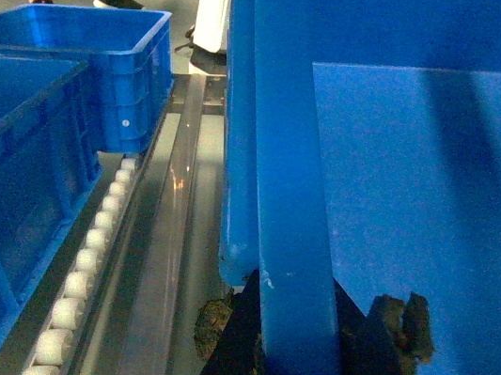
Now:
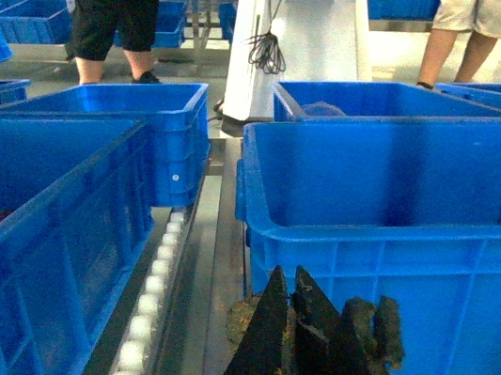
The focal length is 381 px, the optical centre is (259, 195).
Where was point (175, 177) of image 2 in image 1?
[125, 122]
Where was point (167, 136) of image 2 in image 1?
[114, 79]
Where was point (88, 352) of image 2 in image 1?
[18, 311]
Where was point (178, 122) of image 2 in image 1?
[126, 64]
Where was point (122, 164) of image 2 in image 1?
[56, 114]
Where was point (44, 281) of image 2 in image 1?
out of view
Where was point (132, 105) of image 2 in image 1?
[87, 32]
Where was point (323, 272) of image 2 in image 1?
hidden
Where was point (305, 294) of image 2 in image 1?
on the gripper
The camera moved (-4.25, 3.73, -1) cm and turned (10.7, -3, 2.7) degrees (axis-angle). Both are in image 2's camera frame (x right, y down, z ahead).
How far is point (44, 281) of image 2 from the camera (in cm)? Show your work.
Match in image 1: out of view, so can't triangulate
Depth ≈ 26.9 cm
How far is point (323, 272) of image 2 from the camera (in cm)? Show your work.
Match in image 1: hidden, so can't triangulate
Depth ≈ 22.6 cm
